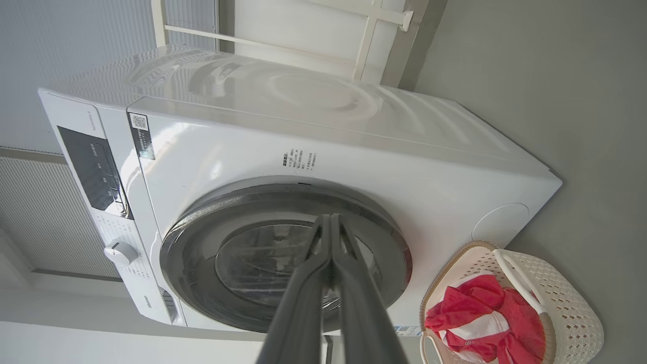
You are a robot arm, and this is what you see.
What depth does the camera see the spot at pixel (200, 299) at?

The estimated depth of the spot at pixel (200, 299) from the camera is 516 mm.

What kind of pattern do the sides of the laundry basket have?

rows of small holes

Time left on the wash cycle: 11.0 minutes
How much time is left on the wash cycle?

There are 11.0 minutes left on the wash cycle.

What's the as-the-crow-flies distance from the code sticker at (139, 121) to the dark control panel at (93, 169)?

The code sticker at (139, 121) and the dark control panel at (93, 169) sit about 136 mm from each other.

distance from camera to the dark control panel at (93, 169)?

Measured from the camera, the dark control panel at (93, 169) is 382 mm away.

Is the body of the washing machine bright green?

No, it's white.

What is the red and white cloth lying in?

a light-coloured basket

